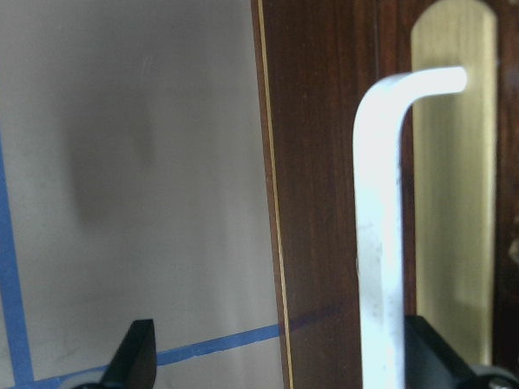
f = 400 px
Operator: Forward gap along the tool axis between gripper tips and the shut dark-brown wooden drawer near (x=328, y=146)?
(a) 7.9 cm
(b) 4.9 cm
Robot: b
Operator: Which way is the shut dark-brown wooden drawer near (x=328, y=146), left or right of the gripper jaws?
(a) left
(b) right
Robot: b
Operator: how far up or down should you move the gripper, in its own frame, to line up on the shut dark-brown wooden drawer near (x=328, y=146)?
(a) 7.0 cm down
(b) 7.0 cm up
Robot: b
